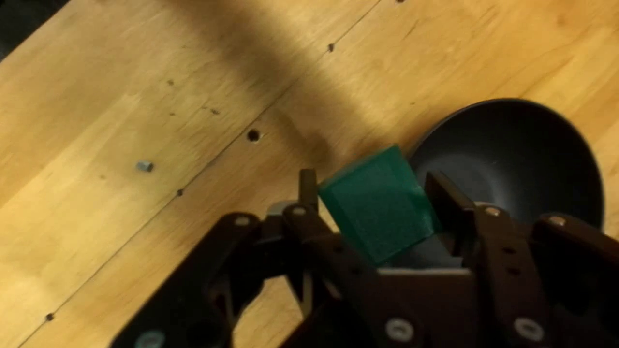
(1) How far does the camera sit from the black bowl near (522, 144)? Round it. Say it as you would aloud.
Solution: twenty-eight centimetres
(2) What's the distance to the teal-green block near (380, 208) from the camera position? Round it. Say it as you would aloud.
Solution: fifteen centimetres
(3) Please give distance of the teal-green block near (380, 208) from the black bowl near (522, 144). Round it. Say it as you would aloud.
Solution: twenty centimetres
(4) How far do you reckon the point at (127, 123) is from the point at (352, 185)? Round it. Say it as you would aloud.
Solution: nineteen centimetres
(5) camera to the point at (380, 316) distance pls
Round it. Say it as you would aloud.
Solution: seven centimetres
